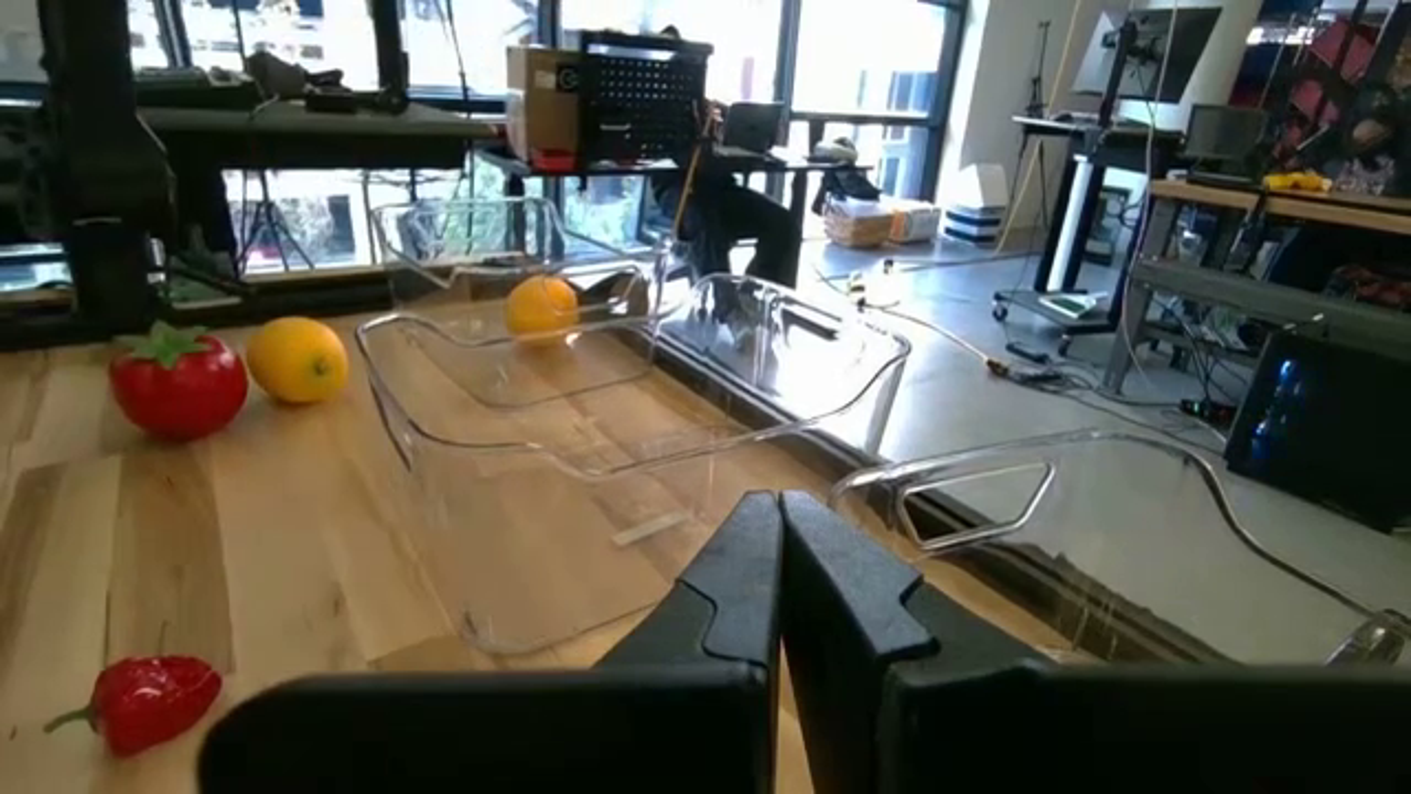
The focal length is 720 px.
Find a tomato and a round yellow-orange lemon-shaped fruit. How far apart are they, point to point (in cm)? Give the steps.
Tomato: pixel (179, 382), depth ≈ 42.0 cm
Round yellow-orange lemon-shaped fruit: pixel (296, 356), depth ≈ 48.0 cm
Gap in the image plane ≈ 4.0 cm
Depth gap = 48.0 - 42.0 = 6.0 cm
Straight-line distance = √(gap in the image plane² + depth gap²) = √(4.0² + 6.0²) = 7.2 cm
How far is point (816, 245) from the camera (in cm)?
519.3
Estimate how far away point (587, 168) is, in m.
2.533
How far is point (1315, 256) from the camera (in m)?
2.551
